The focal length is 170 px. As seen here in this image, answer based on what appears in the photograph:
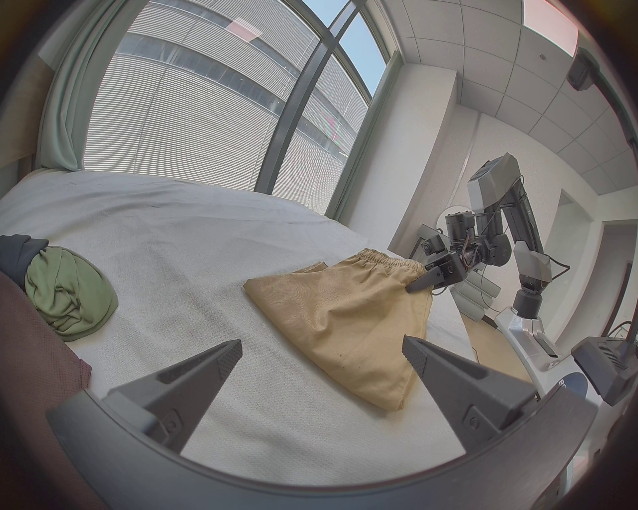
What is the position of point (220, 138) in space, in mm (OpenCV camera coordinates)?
(-673, -796, 934)

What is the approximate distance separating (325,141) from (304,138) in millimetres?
323

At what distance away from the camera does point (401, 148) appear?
5.670 ft

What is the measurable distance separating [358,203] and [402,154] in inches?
31.60

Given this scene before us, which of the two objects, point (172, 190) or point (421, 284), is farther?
point (172, 190)

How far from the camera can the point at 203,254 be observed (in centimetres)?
27.2

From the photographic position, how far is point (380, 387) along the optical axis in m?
0.145

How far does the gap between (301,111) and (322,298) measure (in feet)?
5.077

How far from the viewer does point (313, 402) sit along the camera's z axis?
135 mm

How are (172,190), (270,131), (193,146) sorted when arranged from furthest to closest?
1. (270,131)
2. (193,146)
3. (172,190)

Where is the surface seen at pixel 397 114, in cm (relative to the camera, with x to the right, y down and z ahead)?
(98.6, -176.8, 166.2)

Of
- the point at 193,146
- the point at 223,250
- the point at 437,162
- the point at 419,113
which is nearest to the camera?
the point at 223,250

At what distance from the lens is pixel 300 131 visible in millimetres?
1335

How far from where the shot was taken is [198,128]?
78.0 centimetres

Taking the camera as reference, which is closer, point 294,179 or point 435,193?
point 294,179

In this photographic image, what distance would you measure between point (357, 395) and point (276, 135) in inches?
64.13

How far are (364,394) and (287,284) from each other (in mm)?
173

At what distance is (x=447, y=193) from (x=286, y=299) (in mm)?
2857

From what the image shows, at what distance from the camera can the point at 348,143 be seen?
6.193 feet

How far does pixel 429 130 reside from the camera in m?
1.531

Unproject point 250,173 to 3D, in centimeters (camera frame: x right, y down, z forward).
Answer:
(-56.5, -68.0, 129.0)

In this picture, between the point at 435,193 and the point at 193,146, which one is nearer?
the point at 193,146

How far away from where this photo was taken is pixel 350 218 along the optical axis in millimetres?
2154
